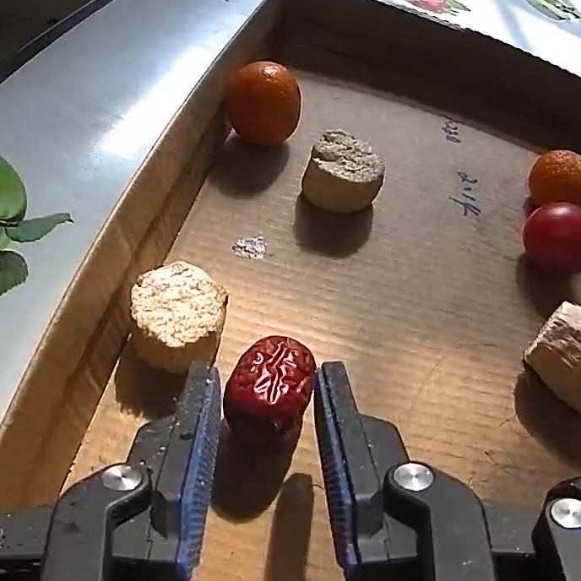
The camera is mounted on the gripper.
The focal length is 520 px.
### If I tell someone standing where the camera is to look right of the beige block at (x=180, y=317) to find the wrinkled red date, is that correct advice?
Yes

### Which side edge of the image, right or left, would the red round fruit at (x=560, y=236) reach if pushed sideways along the longest route out?
Left

### If a radar at the camera scanned the scene, which of the red round fruit at (x=560, y=236) or the wrinkled red date would give the longer echo delay?
The red round fruit

### Suppose an object were set at the exact midpoint of the beige block at (x=180, y=317) and the wrinkled red date. Would it show up left of the beige block at (x=180, y=317) in the image?
No

### If I poke the shallow cardboard tray at (x=448, y=32) on its left side, will it slide toward the centre of the photo?
No

### A gripper starting at the camera moves straight at a fixed speed. Which of the wrinkled red date or the red round fruit at (x=560, y=236) takes more time to reach?
The red round fruit

